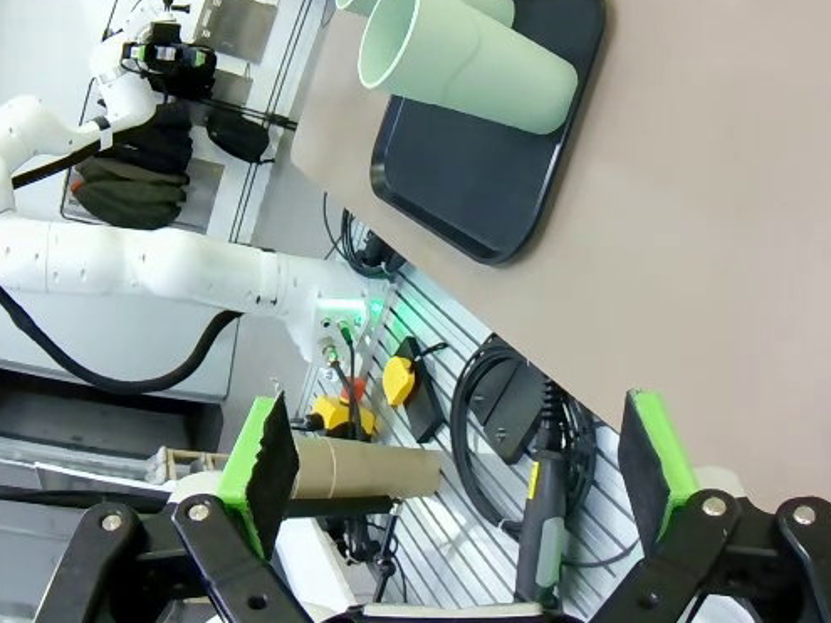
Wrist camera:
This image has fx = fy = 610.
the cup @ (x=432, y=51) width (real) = 7.3cm
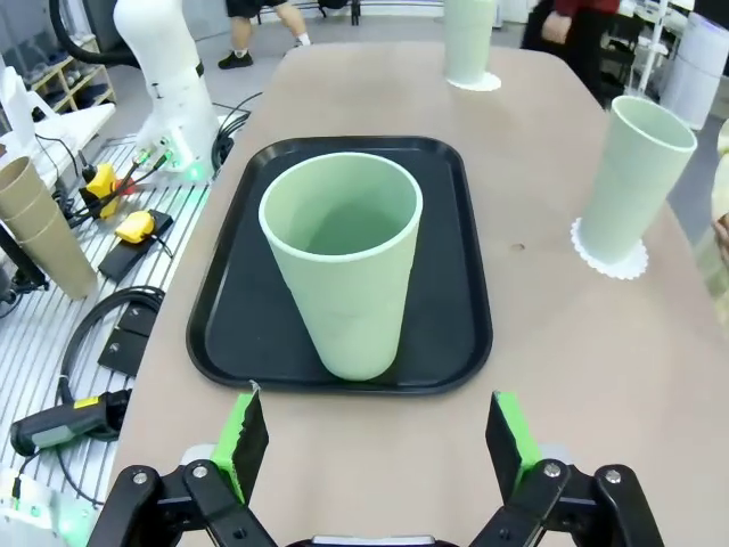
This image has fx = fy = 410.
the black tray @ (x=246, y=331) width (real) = 26.1cm
